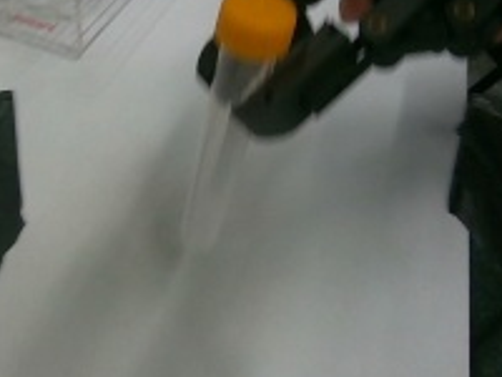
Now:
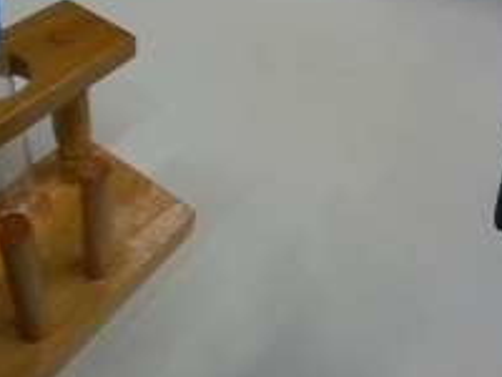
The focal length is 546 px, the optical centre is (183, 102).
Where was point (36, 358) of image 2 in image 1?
out of view
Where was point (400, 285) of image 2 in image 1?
out of view
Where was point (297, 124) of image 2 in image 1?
[69, 352]
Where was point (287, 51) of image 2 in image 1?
[53, 231]
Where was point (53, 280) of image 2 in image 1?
out of view
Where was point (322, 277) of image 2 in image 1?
out of view
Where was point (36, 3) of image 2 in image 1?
out of view
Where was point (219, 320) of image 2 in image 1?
out of view
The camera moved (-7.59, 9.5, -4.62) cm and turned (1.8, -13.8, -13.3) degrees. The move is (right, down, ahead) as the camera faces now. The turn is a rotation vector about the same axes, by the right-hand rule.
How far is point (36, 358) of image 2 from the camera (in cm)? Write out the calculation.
Match in image 1: out of view, so can't triangulate
Estimated depth: about 17.3 cm
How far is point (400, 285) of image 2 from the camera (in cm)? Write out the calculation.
Match in image 1: out of view, so can't triangulate
Estimated depth: about 21.8 cm
